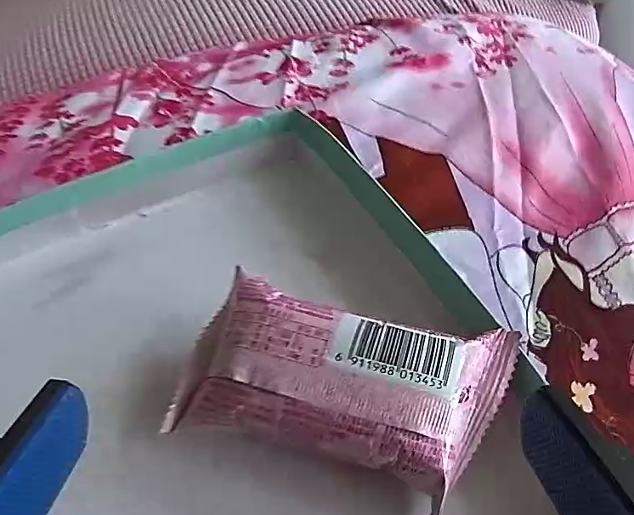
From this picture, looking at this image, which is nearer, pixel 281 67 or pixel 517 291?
pixel 517 291

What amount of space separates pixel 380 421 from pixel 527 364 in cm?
5.8

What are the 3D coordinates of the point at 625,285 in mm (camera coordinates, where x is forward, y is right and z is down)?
(219, 147, 15)

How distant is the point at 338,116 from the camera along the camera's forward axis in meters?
0.305

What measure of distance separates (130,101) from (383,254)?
0.655 ft

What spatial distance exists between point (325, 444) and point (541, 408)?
74mm

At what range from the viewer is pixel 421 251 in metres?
0.208

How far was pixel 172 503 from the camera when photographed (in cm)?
16.4

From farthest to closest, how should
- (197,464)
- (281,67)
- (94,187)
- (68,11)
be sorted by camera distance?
(68,11), (281,67), (94,187), (197,464)

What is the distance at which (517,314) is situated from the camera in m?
0.215

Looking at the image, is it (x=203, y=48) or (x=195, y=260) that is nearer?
(x=195, y=260)

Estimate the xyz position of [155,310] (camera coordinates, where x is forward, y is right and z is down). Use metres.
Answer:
(0.216, -0.069, 0.023)

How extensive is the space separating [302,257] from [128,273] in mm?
80

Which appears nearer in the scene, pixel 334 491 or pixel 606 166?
pixel 334 491

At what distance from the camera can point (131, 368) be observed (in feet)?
0.652

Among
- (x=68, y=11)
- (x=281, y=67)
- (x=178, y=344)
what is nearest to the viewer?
(x=178, y=344)

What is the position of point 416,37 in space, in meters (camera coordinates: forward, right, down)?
(0.364, 0.076, -0.164)

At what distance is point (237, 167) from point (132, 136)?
0.267 ft

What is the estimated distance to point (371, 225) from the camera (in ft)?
0.759

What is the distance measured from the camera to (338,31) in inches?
14.88

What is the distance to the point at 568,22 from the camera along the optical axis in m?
0.478

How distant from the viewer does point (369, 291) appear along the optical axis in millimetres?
221

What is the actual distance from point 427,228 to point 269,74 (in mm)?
163
